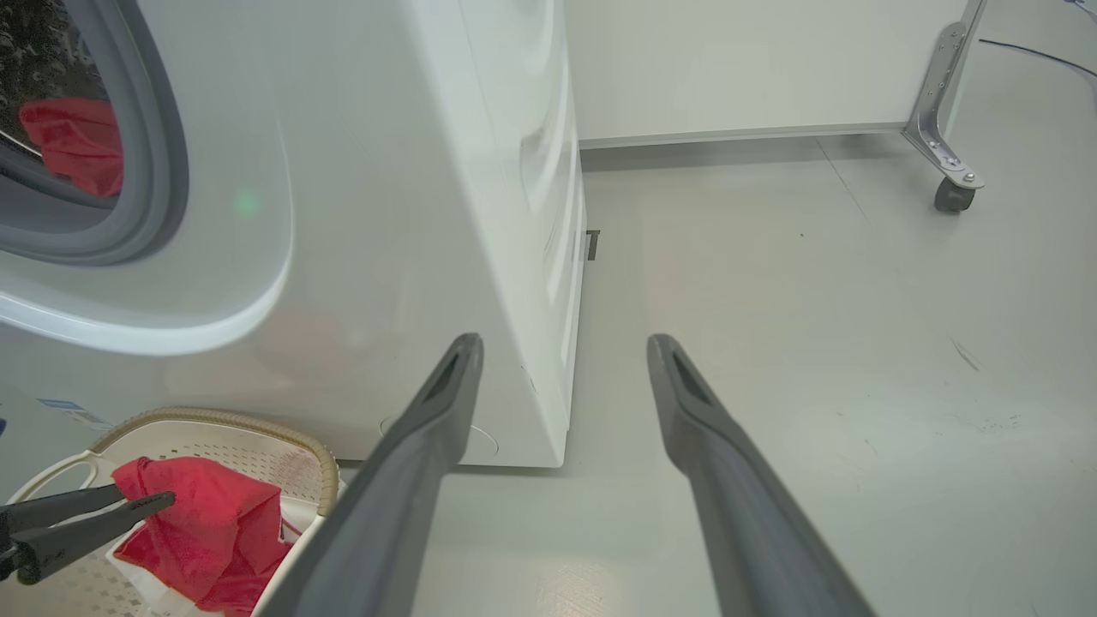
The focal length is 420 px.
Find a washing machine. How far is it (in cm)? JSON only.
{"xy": [340, 224], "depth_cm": 22.0}
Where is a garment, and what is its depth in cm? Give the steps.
Pixel: (207, 545)
Edges: (170, 586), (220, 464)
Size in pixels = sqrt((220 - 170)^2 + (586 - 464)^2) = 132 px
Physical size ≈ 9.3 cm
Distance = focal length * physical size / size in pixels = 420 * 9.3 / 132 = 29.6 cm
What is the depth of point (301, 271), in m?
0.25
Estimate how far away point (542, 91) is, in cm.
38.2
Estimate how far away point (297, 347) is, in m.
0.30
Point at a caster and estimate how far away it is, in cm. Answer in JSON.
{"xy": [954, 198], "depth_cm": 61.0}
